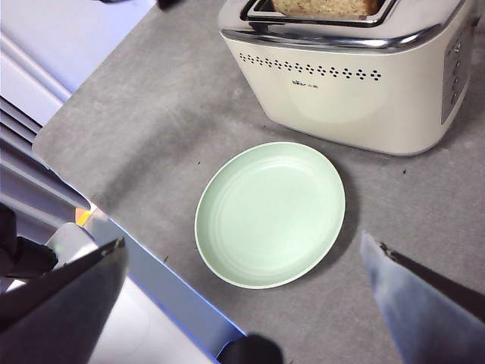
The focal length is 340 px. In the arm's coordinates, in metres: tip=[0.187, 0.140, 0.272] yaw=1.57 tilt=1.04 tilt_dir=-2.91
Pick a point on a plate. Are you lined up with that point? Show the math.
Plate: pixel (268, 213)
Where the gripper would land if it went straight down: (341, 356)
Offset right in the picture: about -0.067 m
Offset up in the picture: about 0.168 m
Picture right, in the arm's axes = (cos(yaw), sin(yaw)) = (cos(1.57), sin(1.57)) = (0.001, 1.000)
Picture up, in the arm's axes = (-sin(yaw), cos(yaw)) = (-1.000, 0.001)
Move = offset right * picture right + offset up * picture up = -0.067 * (0.001, 1.000) + 0.168 * (-1.000, 0.001) = (-0.168, -0.067) m
Target = tip + move = (0.187, 0.140) + (-0.168, -0.067) = (0.019, 0.073) m
Length of the move = sqrt((-0.168)^2 + (-0.067)^2) = 0.181 m
Lined up (within 0.02 m)? 0.181 >= 0.02, so no
